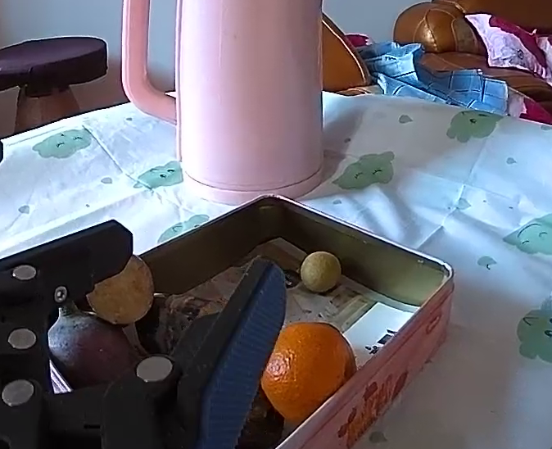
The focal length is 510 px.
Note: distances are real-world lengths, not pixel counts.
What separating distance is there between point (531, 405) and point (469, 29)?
2.50 meters

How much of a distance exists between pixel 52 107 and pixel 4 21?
26.89 inches

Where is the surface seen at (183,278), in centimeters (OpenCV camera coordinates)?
(-6.1, 3.6, 32.4)

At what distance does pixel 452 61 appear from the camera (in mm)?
2143

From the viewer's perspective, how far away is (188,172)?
46.1cm

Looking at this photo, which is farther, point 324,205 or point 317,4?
point 324,205

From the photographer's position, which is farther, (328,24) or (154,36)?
(154,36)

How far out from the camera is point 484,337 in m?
0.28

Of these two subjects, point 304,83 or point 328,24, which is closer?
point 304,83

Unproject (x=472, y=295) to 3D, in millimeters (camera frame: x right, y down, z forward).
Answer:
(129, 50, 317)

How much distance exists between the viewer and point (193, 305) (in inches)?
10.39

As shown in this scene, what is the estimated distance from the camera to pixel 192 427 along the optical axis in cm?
7.9

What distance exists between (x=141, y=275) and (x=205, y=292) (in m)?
0.09

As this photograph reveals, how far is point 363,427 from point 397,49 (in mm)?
1438

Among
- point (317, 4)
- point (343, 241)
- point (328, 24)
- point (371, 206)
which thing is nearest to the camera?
point (343, 241)

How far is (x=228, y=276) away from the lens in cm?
34.7

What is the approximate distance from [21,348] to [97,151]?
1.403 ft

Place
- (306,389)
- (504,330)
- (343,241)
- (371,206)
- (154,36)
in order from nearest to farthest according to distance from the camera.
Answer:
(306,389), (504,330), (343,241), (371,206), (154,36)

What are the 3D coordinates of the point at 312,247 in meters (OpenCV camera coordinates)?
(0.025, 0.016, 0.353)

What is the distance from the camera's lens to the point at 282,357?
8.17 inches

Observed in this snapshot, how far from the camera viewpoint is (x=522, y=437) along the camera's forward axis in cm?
21.4

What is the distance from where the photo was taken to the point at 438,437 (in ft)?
0.73

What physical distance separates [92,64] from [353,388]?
1.96 meters
